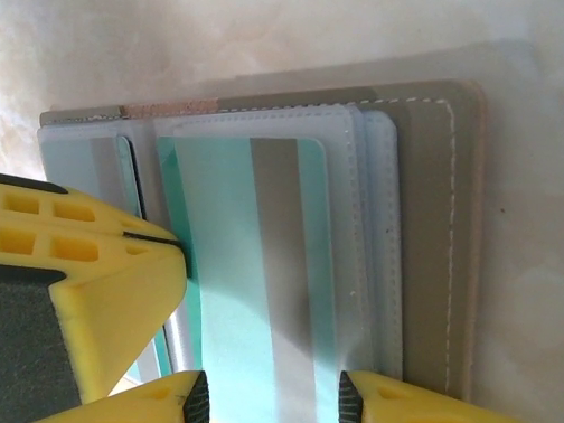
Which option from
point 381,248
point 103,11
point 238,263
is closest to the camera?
point 381,248

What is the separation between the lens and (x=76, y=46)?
14.2 centimetres

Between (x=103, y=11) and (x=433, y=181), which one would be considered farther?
(x=103, y=11)

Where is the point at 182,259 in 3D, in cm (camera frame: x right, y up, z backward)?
(-2.6, -1.3, -11.6)

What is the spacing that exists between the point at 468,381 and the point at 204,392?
0.053 meters

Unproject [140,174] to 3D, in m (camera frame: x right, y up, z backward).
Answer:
(-0.040, 0.011, -0.124)

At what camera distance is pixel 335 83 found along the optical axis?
87 millimetres

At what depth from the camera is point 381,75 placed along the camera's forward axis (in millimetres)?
81

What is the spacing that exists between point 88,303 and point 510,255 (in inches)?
3.08

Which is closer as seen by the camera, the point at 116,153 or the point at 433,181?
the point at 433,181

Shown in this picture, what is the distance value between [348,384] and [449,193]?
0.137 ft

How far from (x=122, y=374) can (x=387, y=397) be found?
60 millimetres

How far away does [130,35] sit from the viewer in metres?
0.123

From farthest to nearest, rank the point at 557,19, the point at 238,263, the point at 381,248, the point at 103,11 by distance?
the point at 103,11
the point at 238,263
the point at 381,248
the point at 557,19

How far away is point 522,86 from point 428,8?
2.0cm

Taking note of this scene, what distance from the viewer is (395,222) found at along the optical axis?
82mm

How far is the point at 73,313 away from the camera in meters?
0.083

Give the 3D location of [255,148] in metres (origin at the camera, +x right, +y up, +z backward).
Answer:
(-0.006, 0.013, -0.093)

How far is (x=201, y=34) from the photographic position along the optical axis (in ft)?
0.347

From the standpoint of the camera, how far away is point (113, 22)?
0.126 meters

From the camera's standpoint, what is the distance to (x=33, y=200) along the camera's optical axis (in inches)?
4.32

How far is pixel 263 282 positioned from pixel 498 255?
5.0 cm
